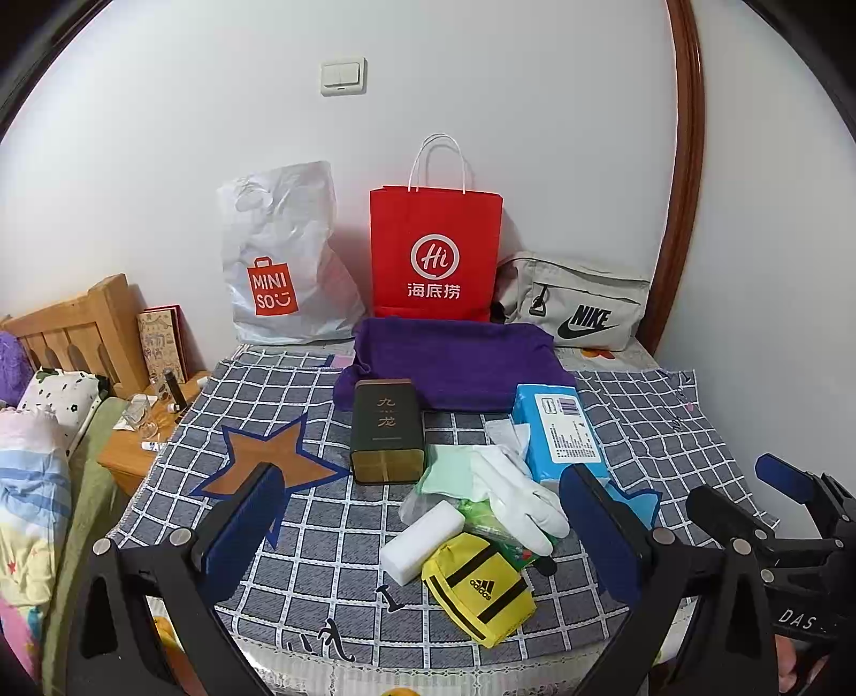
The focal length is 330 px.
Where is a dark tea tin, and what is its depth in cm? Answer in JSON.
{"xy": [388, 431], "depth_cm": 34.6}
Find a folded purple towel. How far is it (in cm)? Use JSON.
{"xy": [460, 362], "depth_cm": 56.5}
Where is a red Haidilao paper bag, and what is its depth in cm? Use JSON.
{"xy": [436, 255], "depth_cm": 55.4}
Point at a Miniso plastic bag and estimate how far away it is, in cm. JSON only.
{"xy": [281, 257], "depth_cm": 45.9}
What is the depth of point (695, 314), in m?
0.594
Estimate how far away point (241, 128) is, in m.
0.467
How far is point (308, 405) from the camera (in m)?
0.460
